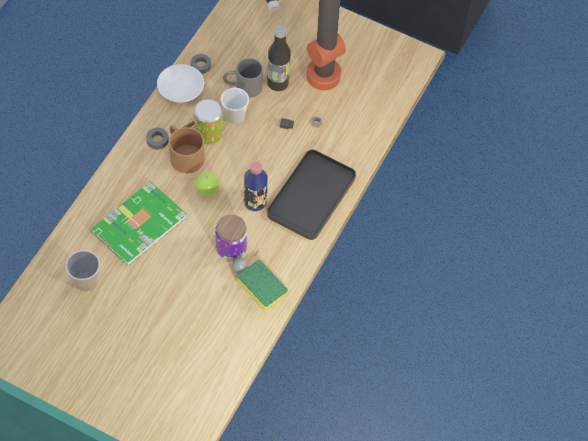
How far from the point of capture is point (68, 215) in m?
3.45

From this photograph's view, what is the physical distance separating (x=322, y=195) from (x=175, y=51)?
1358mm

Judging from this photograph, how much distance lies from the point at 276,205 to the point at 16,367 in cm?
77.7

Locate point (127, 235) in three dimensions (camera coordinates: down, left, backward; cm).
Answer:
(3.8, 42.2, -341.0)

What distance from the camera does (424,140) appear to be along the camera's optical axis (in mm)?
4521

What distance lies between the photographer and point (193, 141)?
11.659 ft

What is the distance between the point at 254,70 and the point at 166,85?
0.800ft

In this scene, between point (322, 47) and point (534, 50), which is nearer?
point (322, 47)

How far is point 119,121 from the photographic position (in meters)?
4.51

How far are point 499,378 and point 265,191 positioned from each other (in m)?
1.11

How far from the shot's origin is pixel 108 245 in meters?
3.39

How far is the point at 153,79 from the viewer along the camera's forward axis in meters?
4.60

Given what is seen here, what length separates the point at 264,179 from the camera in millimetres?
3379

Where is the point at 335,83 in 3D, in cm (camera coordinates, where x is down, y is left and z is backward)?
(-37.5, -11.4, -367.3)

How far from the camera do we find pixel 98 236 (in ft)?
11.20

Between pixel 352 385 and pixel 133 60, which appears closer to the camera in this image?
pixel 352 385

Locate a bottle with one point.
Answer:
(255, 187)

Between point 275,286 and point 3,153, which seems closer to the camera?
point 275,286
